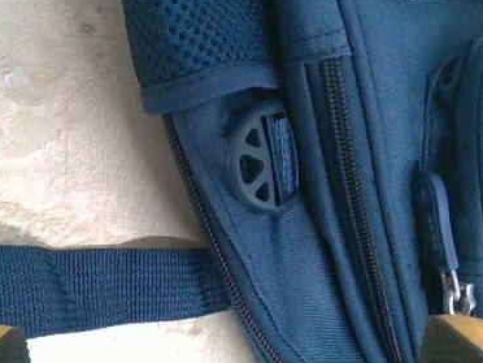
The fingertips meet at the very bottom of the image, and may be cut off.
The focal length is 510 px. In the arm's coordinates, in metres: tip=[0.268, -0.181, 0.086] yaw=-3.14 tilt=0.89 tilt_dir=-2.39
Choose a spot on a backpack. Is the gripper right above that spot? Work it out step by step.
Backpack: at (364, 18)
Going straight down, the gripper lands at: (65, 300)
Error right in the picture ≈ 0.060 m
Error up in the picture ≈ 0.080 m
Picture right, in the arm's axes = (cos(yaw), sin(yaw)) = (cos(-3.14), sin(-3.14)) = (-1.000, -0.002)
Picture up, in the arm's axes = (-sin(yaw), cos(yaw)) = (0.002, -1.000)
Move = error right × picture right + error up × picture up = 0.060 × (-1.000, -0.002) + 0.080 × (0.002, -1.000) = (-0.060, -0.080) m
Goal = tip + move = (0.268, -0.181) + (-0.060, -0.080) = (0.208, -0.261) m
Length of the move = √((-0.060)² + (-0.080)²) = 0.100 m
Lined up (within 0.02 m)? 0.100 ≥ 0.02, so no
